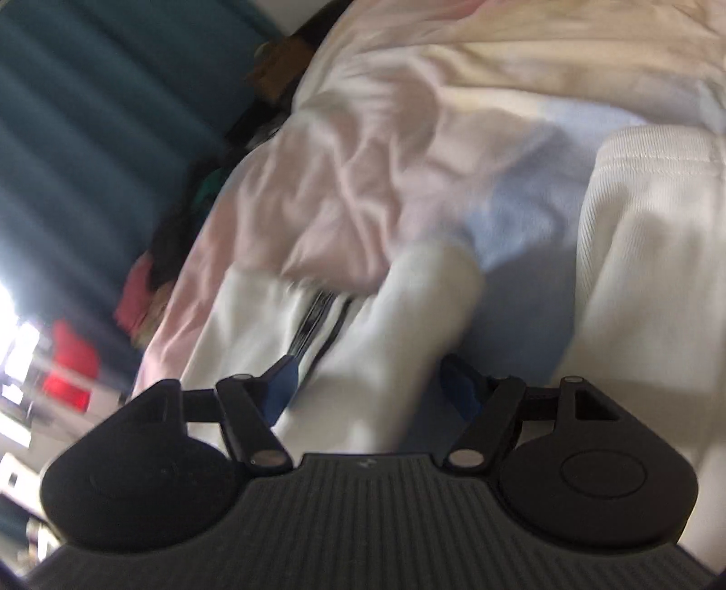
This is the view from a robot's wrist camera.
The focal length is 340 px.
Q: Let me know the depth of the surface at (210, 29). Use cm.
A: 112.0
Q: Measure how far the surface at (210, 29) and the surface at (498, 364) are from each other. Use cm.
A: 177.3
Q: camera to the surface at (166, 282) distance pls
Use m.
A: 0.977
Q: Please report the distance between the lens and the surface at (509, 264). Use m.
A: 0.159
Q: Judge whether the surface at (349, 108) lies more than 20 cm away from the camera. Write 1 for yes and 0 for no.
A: 1
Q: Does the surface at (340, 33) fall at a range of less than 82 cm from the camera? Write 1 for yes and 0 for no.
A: 1
